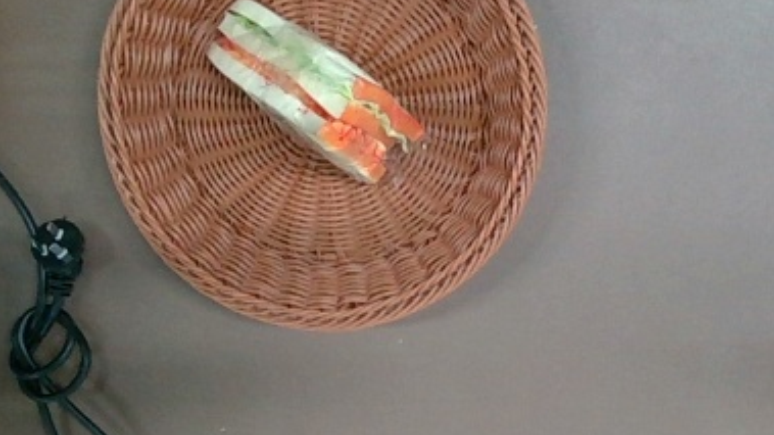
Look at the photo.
(1) How much jaw opening does the sandwich @ (317,90) require? No need to be exact.
Solution: 52 mm
(2) Quick one: the sandwich @ (317,90) or the round reddish-brown wicker basket @ (174,188), which is farther out from the camera?
Solution: The round reddish-brown wicker basket
